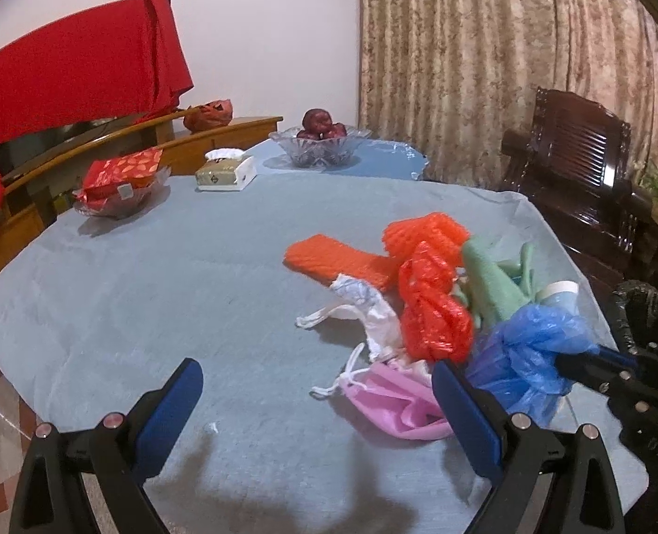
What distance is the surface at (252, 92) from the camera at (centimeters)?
It's 156.4 cm away.
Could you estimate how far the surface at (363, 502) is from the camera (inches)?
It's roughly 5.2 in from the lens.
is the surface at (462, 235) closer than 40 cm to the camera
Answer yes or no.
Yes
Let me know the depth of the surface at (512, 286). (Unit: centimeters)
Somewhere near 19.8 cm.
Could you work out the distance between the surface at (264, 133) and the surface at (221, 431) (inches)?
The distance is about 59.1 in.
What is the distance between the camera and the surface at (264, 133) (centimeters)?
Estimated at 139.4 cm.
